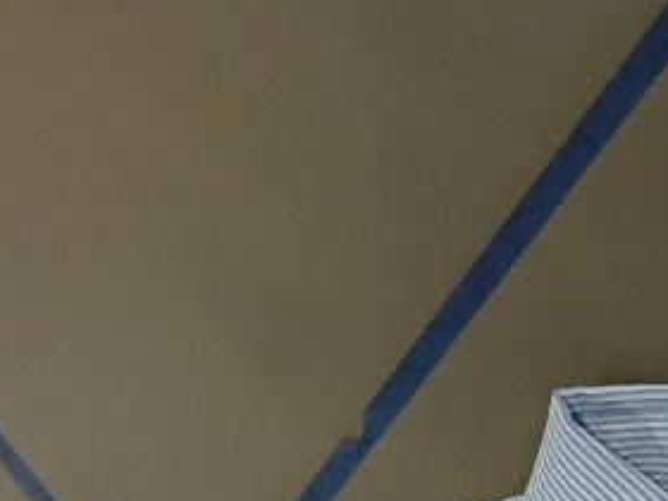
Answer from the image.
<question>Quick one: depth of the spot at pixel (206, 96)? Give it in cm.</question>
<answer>Looks like 37.5 centimetres.</answer>
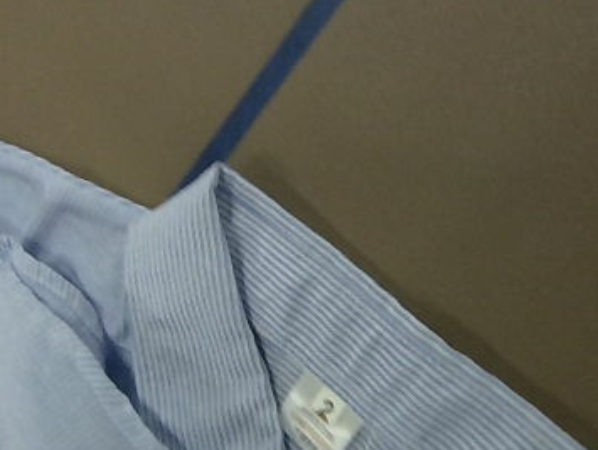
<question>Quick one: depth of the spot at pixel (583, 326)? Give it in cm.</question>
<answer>Looks like 22.1 centimetres.</answer>
